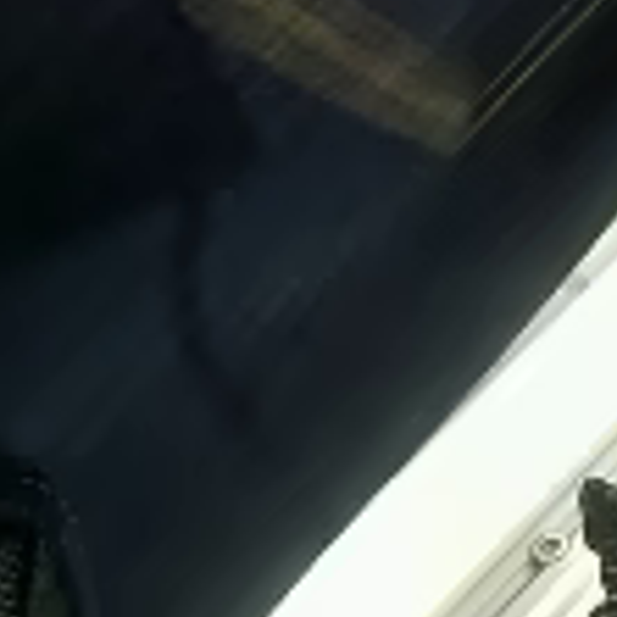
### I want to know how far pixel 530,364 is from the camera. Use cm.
~33.7 centimetres

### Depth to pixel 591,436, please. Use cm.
~36.0 centimetres

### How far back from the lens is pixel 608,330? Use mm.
~352 millimetres

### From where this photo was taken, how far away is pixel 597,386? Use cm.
~35.6 centimetres

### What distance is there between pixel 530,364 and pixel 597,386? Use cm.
~2.9 centimetres

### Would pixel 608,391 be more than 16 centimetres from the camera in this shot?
yep

